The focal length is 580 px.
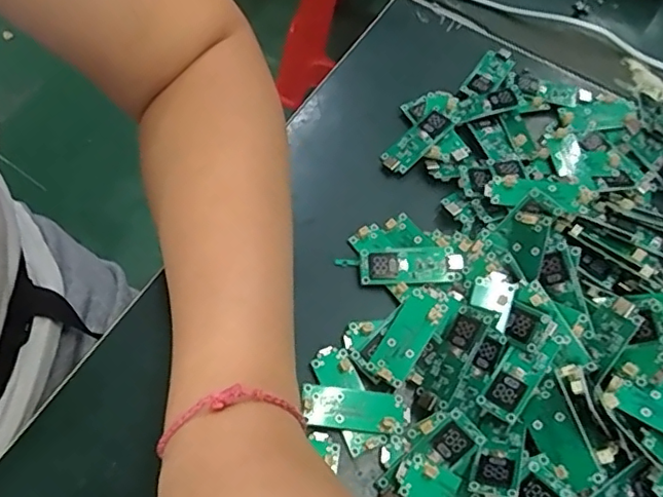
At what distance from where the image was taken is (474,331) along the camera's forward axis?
27.2cm

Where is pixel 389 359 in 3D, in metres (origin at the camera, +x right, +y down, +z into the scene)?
(0.026, 0.053, 0.279)

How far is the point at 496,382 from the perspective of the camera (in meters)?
0.271

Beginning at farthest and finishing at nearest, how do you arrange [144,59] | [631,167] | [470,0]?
[470,0] > [631,167] > [144,59]

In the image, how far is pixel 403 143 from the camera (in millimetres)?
348

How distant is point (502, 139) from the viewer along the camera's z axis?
355mm

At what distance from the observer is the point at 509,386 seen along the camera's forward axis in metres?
0.269

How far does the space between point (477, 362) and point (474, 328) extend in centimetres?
1.6

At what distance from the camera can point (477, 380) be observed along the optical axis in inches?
10.72

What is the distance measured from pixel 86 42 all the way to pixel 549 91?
0.916 ft

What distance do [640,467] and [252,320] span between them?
181mm

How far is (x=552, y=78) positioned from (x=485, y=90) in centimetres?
5.5

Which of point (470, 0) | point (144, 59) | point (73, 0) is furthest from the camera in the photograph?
point (470, 0)

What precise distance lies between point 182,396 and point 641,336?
20.5 cm

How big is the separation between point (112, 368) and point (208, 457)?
11.9 centimetres

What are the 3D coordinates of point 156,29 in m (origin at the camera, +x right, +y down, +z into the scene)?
(-0.077, -0.095, 0.250)

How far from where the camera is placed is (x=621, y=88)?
15.71 inches

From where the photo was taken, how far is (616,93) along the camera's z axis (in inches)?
15.25

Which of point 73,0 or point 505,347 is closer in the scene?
point 73,0

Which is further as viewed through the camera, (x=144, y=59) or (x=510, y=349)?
(x=510, y=349)

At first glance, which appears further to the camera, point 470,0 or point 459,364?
point 470,0

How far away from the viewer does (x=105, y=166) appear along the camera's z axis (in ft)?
3.640

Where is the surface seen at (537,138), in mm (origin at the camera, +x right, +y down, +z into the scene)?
(123, -66, 366)
